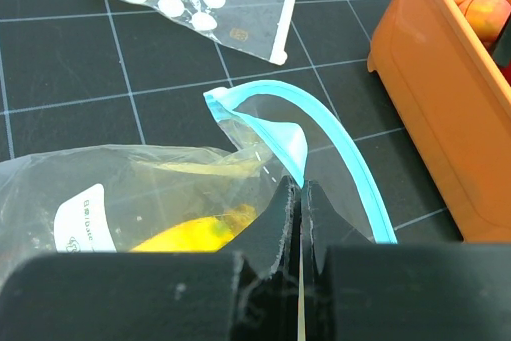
How far off are the gripper fingertips from the white label? -> 24.8 cm
Say how far the tool tip is from the blue zip strip at column 223, row 100. -> 7.9 cm
